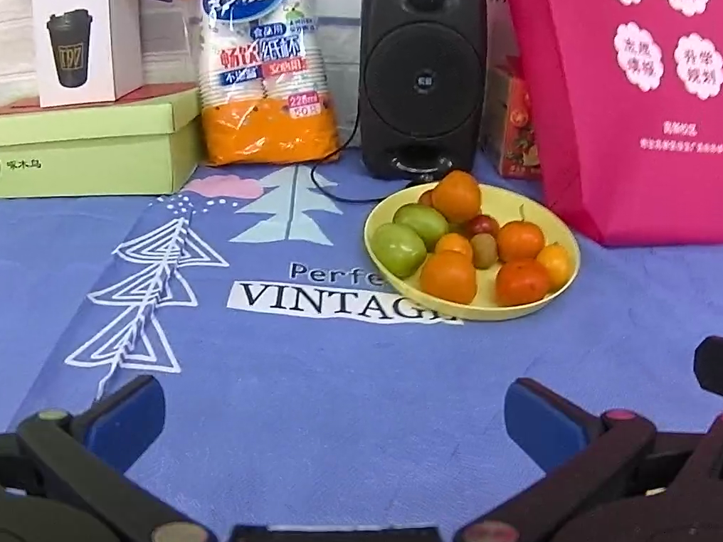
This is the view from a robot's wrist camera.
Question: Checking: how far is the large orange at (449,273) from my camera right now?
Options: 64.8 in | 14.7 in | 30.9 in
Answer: 14.7 in

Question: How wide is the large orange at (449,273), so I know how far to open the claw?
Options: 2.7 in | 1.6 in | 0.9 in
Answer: 1.6 in

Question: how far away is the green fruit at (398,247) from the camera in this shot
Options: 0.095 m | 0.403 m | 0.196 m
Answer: 0.403 m

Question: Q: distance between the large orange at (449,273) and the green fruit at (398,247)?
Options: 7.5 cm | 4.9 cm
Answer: 4.9 cm

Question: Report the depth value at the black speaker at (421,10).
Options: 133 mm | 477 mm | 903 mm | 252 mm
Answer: 477 mm

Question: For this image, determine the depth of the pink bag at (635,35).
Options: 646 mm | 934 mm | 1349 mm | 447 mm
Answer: 447 mm

